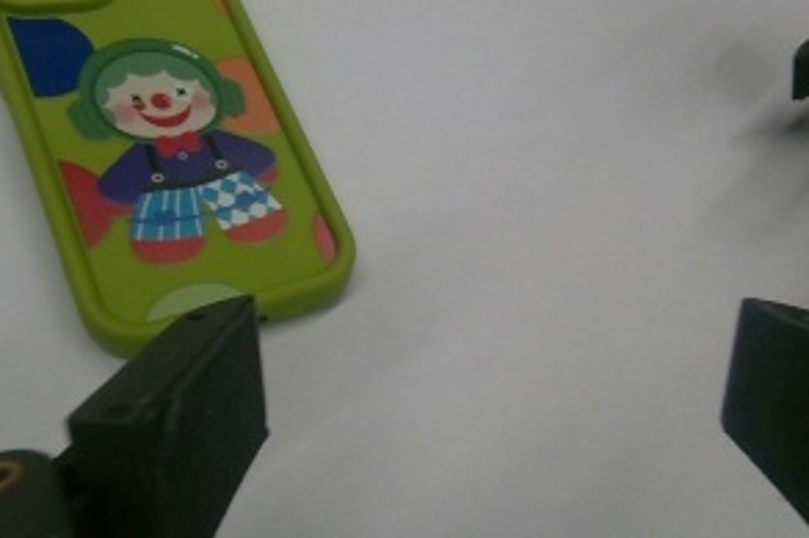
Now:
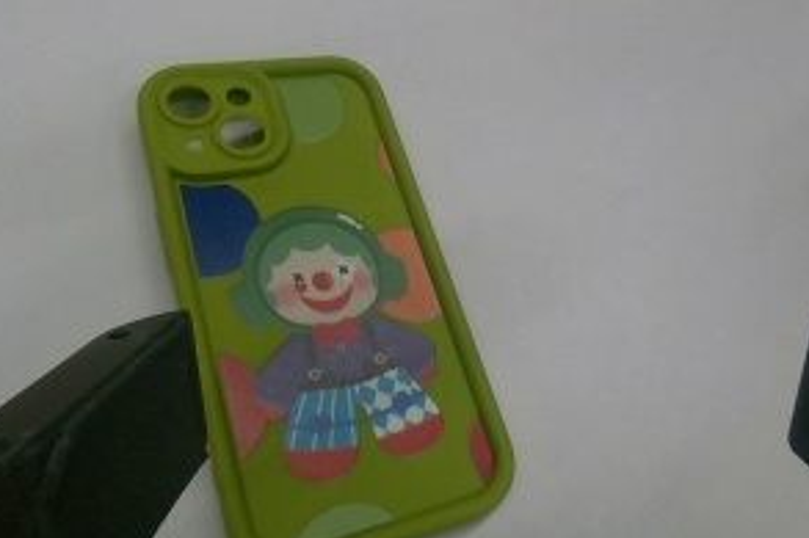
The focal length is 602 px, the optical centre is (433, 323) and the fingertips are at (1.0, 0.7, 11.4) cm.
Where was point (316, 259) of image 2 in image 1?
[153, 83]
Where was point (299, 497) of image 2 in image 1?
[148, 278]
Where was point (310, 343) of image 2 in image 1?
[151, 152]
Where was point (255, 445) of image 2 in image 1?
[101, 236]
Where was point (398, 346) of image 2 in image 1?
[239, 154]
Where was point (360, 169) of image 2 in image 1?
[193, 8]
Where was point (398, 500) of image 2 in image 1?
[246, 278]
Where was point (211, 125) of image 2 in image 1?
out of view
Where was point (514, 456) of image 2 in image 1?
[355, 242]
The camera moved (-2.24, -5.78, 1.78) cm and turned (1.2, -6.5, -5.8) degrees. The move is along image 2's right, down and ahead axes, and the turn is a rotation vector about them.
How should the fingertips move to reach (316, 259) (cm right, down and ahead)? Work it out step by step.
In image 1: (153, 83)
Lens distortion: small
With the camera's turn undone = (153, 83) rotated by (-1.2, 6.5, 5.8) degrees = (257, 85)
Shift in y = 85 - 259 = -174 px
Pixels from centre = 85 - 323 = -238 px
Depth = (focal length · move down - pixels from centre · move ahead) / shift = (602 · (-5.78) - (-238) · 1.78) / (-174) = (-3479.56 - (-423.64)) / (-174) = -3055.92 / (-174) = 17.6 cm
Right of the camera = (x - centre x) · depth / focal length = (316 - 433) · 17.6 / 602 = -3.4 cm
Down from the camera = (y - centre y) · depth / focal length = (259 - 323) · 17.6 / 602 = -1.9 cm
From the fingertips = (right, down, depth) - fingertips = (-3.4, -1.9, 17.6) - (1.0, 0.7, 11.4) = (-4.4, -2.6, 6.2) cm
Between the fingers? no
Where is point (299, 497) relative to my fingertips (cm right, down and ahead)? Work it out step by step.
In image 1: (148, 278)
Lens distortion: small
With the camera's turn undone = (148, 278) rotated by (-1.2, 6.5, 5.8) degrees = (233, 268)
Shift in y = 268 - 497 = -229 px
Pixels from centre = 268 - 323 = -55 px
Depth = (focal length · move down - pixels from centre · move ahead) / shift = (602 · (-5.78) - (-55) · 1.78) / (-229) = (-3479.56 - (-97.9)) / (-229) = -3381.66 / (-229) = 14.8 cm
Right of the camera = (x - centre x) · depth / focal length = (299 - 433) · 14.8 / 602 = -3.3 cm
Down from the camera = (y - centre y) · depth / focal length = (497 - 323) · 14.8 / 602 = 4.3 cm
From the fingertips = (right, down, depth) - fingertips = (-3.3, 4.3, 14.8) - (1.0, 0.7, 11.4) = (-4.3, 3.6, 3.4) cm
Between the fingers? no
